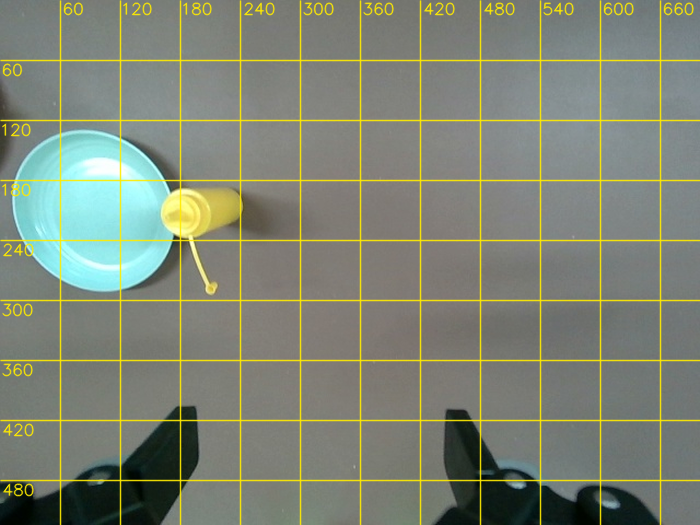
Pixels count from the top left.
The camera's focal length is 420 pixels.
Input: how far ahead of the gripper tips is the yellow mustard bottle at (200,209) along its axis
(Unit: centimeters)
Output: 25.1 cm
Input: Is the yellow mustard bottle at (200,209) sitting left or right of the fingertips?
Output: left
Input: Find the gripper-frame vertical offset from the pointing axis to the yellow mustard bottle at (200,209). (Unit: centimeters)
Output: up by 8.4 cm
